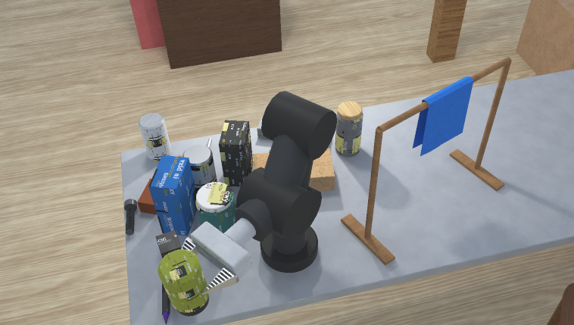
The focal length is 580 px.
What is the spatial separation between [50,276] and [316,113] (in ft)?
4.919

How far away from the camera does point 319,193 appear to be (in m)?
1.217

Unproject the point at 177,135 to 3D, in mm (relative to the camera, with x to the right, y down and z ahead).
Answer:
(-501, -125, 2660)

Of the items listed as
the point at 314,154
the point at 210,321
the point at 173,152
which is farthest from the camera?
the point at 173,152

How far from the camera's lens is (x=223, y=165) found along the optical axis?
144.6cm

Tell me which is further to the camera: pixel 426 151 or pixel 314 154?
pixel 426 151

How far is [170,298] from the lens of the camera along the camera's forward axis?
0.999 m

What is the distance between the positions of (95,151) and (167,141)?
1180 millimetres

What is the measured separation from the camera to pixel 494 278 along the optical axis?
6.813 feet

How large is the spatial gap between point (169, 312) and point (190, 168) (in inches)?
12.98

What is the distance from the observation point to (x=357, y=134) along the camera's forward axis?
1.501 metres

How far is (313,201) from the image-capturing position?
120.7 centimetres

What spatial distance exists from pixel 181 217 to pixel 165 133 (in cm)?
28.6

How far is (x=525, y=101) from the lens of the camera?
1.701 meters

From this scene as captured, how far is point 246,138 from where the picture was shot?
56.08 inches

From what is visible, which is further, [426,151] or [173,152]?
[173,152]

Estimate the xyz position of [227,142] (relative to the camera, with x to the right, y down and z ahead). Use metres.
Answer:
(-0.143, -0.047, 1.395)
